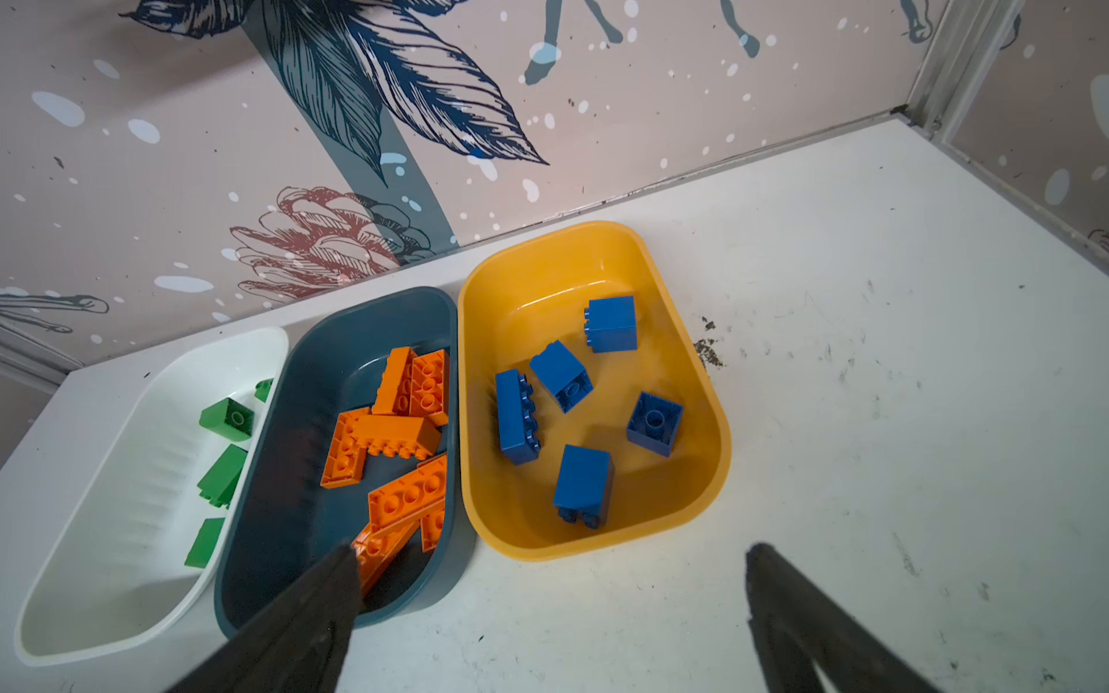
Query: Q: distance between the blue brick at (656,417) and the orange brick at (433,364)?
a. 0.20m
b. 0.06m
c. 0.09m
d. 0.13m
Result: a
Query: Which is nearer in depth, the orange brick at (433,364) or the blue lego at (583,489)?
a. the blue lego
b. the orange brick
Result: a
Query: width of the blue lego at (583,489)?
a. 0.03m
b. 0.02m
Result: a
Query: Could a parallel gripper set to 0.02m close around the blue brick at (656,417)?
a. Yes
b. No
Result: b
